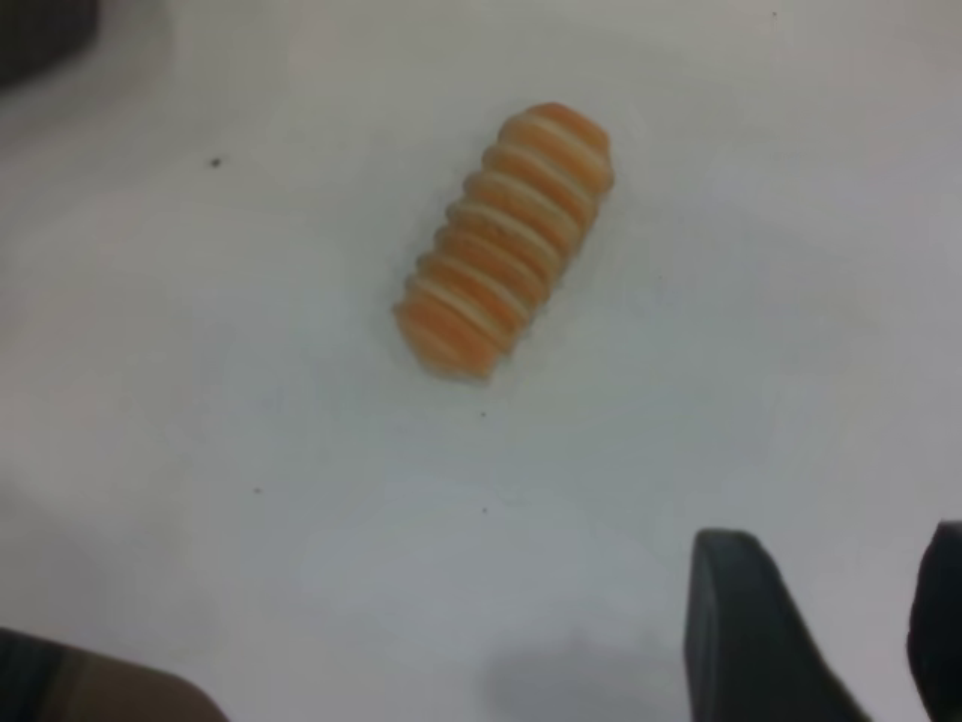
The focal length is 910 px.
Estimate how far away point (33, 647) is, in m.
0.403
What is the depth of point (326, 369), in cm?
44.2
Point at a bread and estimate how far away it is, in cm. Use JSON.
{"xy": [505, 241], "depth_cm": 41.6}
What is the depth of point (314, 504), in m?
0.424
